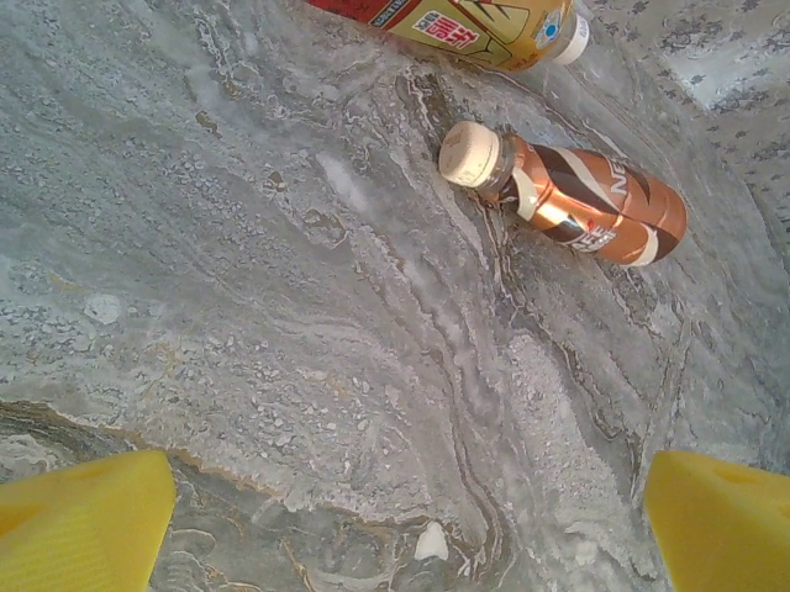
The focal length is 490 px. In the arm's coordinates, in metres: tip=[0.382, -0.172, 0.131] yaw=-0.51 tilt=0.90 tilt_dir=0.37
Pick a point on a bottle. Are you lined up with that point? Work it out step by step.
Bottle: pixel (594, 204)
Spot straight below the gripper: (218, 438)
Gap right in the image ≈ 0.176 m
Gap up in the image ≈ 0.120 m
Image right, in the arm's axes = (cos(yaw), sin(yaw)) = (cos(-0.51), sin(-0.51)) = (0.873, -0.488)
Image up, in the arm's axes = (-sin(yaw), cos(yaw)) = (0.488, 0.873)
Move = gap right × image right + gap up × image up = 0.176 × (0.873, -0.488) + 0.120 × (0.488, 0.873) = (0.212, 0.019) m
New position = tip + move = (0.382, -0.172) + (0.212, 0.019) = (0.594, -0.153) m
Length of the move = √(0.212² + 0.019²) = 0.213 m
Lined up (within 0.02 m)? 0.213 ≥ 0.02, so no
